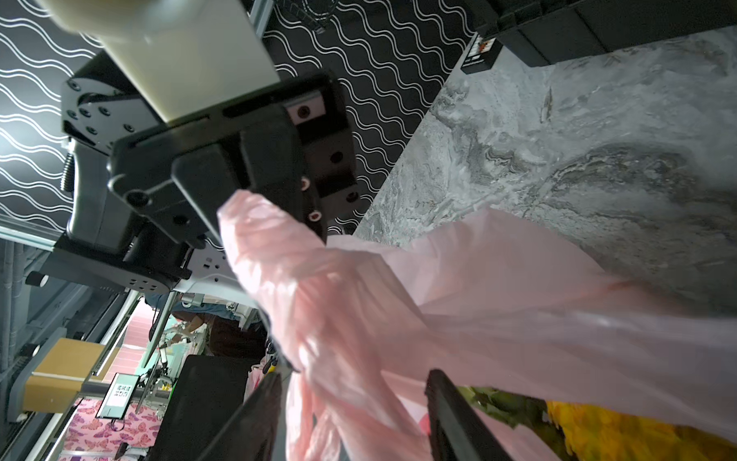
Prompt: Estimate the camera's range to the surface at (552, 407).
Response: 21cm

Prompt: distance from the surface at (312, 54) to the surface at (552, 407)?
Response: 65cm

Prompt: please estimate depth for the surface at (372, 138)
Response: 70cm

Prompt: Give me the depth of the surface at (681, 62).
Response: 28cm

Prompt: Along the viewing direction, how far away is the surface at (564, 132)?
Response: 35cm

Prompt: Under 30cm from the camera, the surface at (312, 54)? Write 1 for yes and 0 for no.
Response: 0

